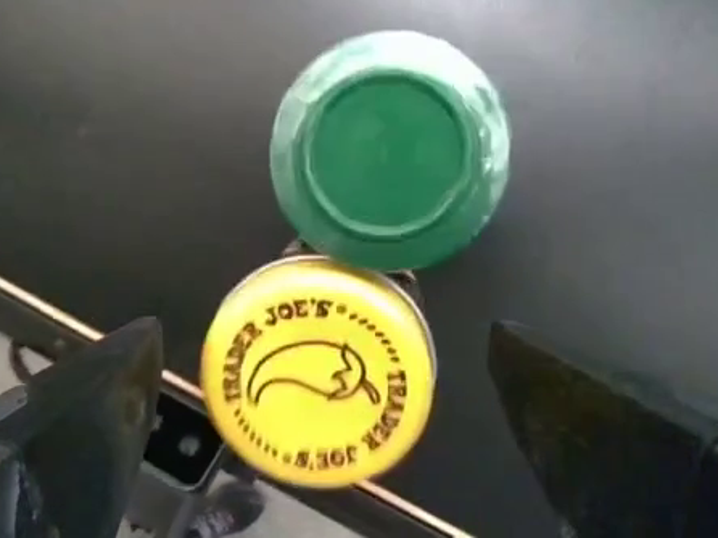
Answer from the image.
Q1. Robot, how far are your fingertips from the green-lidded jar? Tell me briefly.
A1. Roughly 0.046 m.

